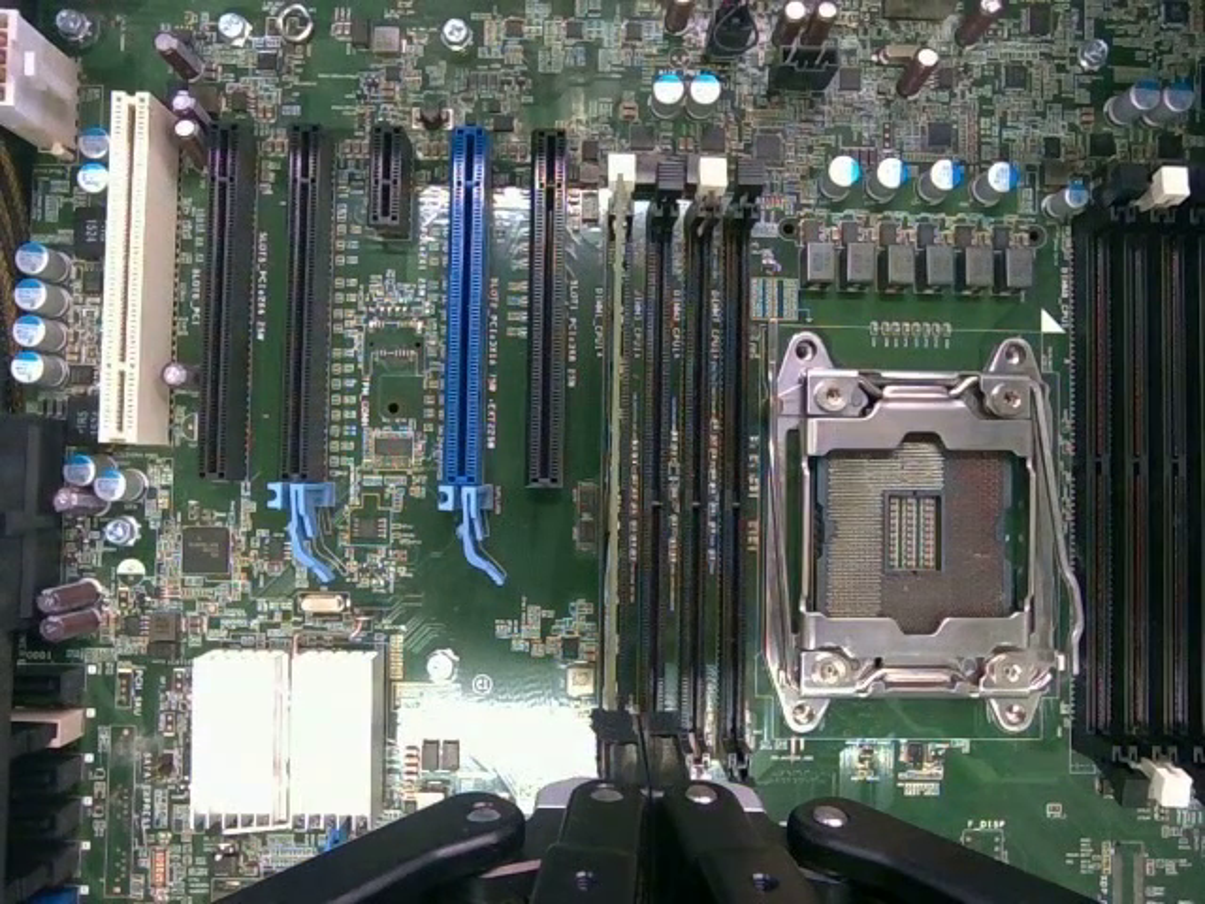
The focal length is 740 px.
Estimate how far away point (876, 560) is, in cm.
19.0
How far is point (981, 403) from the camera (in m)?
0.190
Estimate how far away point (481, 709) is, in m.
0.190
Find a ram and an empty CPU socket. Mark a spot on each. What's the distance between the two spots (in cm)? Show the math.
Ram: at (618, 452), depth: about 18.9 cm
Empty CPU socket: at (917, 515), depth: about 19.1 cm
Gap across the image: about 7.9 cm
Depth gap = 19.1 - 18.9 = 0.2 cm
Distance = sqrt(gap across the image^2 + depth gap^2) = sqrt(7.9^2 + 0.2^2) = 7.9 cm
